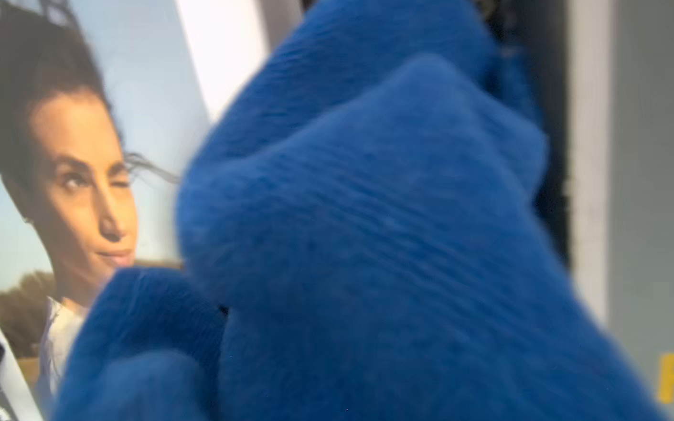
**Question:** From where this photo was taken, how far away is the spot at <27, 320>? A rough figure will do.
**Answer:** It's about 13 cm away.

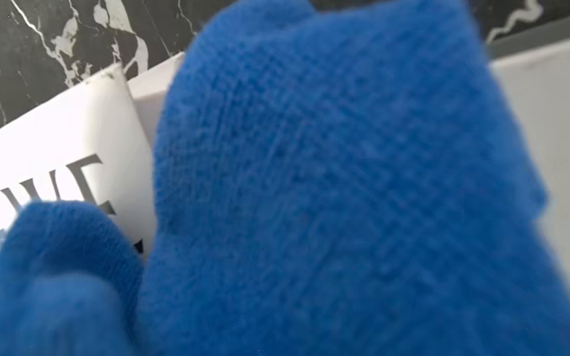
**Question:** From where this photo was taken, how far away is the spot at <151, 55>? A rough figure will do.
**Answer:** It's about 12 cm away.

